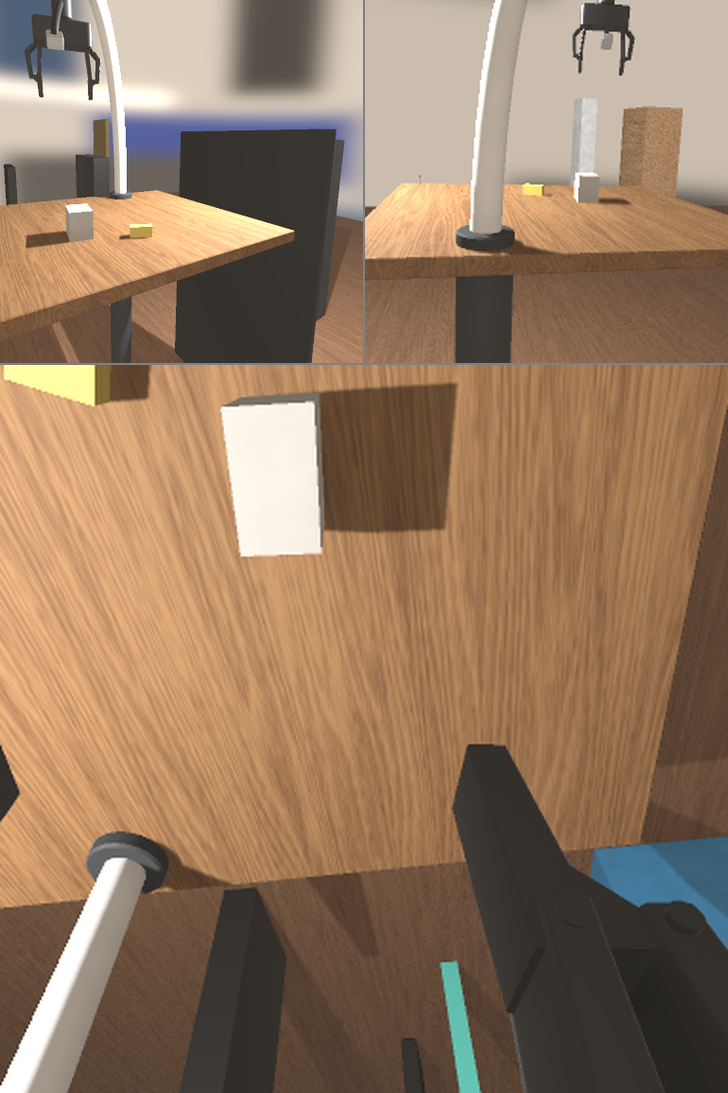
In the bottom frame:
From the viewpoint of this photo, pixel (192, 644) is 444 millimeters away.
The camera's distance to the block at (275, 474) comes out to 307 millimeters.
Of pixel (95, 710) and pixel (25, 924), the one in front from the camera's view is pixel (95, 710).
Of pixel (275, 502) and pixel (316, 671), the one in front from the camera's view is pixel (275, 502).
